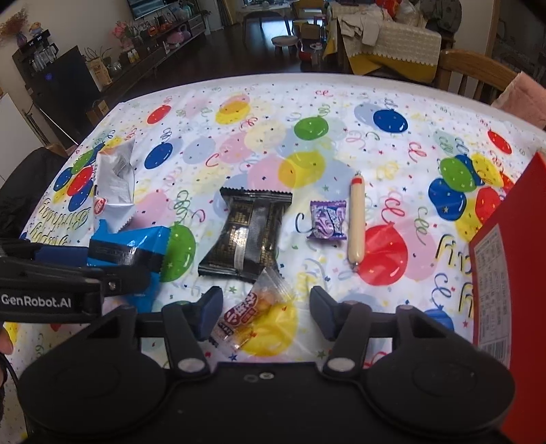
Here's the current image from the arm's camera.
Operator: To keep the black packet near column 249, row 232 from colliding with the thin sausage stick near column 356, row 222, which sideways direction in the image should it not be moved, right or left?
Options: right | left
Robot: right
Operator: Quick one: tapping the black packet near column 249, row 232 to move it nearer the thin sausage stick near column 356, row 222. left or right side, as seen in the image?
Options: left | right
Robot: left
